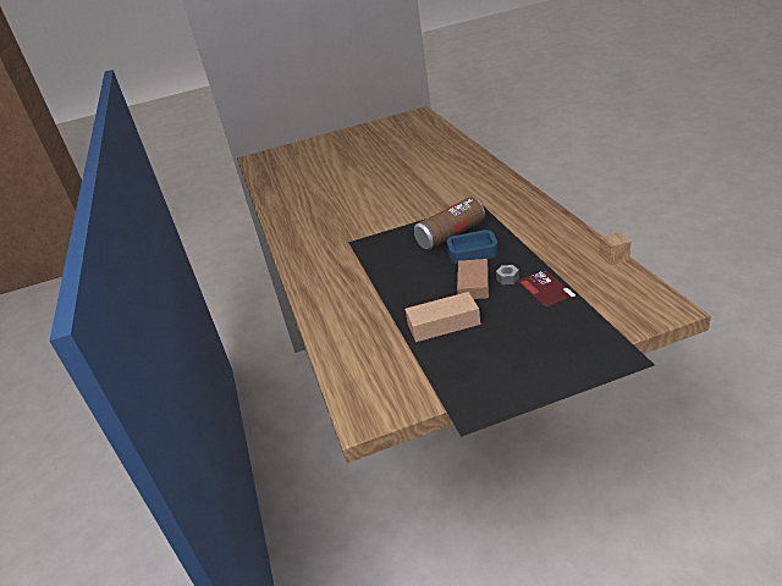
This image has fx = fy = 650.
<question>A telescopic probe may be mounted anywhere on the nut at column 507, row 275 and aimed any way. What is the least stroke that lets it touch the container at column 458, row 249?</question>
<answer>6 centimetres</answer>
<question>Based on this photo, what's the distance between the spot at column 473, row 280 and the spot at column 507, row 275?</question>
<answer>6 centimetres</answer>
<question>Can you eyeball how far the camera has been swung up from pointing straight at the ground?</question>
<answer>56°</answer>
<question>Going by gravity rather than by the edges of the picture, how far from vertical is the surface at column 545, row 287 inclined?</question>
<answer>90°</answer>
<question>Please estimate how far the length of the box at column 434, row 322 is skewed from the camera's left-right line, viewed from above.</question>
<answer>13°</answer>
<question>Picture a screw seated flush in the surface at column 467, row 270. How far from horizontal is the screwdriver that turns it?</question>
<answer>90°</answer>
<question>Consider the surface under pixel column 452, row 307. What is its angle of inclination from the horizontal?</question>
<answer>0°</answer>
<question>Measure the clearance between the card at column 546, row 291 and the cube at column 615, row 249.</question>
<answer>9 centimetres</answer>
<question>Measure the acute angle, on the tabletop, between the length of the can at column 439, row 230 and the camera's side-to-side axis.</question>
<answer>37°</answer>
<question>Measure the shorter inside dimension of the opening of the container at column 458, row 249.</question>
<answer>5 centimetres</answer>
